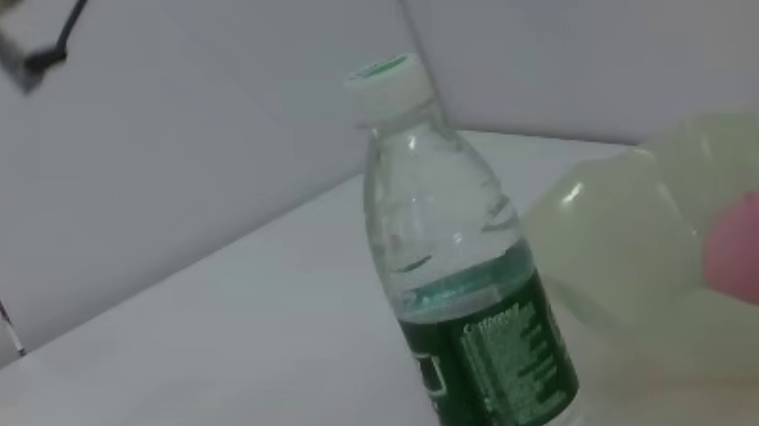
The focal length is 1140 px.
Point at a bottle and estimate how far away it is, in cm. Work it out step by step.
Location: (443, 230)
Edge pixels: (391, 303), (529, 252)
Size in the image = sqrt((529 - 391)**2 + (303 - 252)**2) = 147 px
True size ~ 5.7 cm
Depth = focal length * true size / size in the image = 1140 * 5.7 / 147 = 44.2 cm
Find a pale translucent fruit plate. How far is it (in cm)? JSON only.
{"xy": [616, 231], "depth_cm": 59.1}
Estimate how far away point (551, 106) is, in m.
0.857
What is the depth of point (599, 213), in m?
0.599
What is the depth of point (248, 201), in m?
0.939
